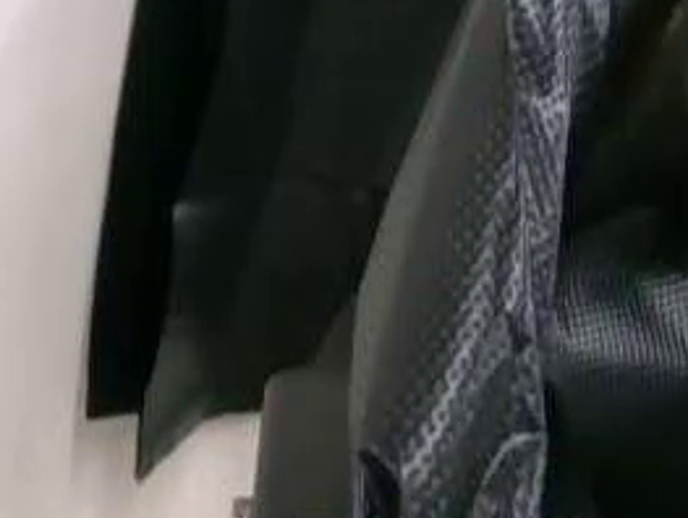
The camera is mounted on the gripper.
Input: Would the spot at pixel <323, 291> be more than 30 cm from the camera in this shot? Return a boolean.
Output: True
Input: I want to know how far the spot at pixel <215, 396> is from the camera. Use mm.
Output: About 496 mm from the camera.
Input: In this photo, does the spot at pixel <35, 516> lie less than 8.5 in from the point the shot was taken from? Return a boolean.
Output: False
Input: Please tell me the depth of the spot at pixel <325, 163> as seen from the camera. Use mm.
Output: It's 488 mm away.
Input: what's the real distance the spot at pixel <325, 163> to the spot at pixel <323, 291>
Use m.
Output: roughly 0.061 m
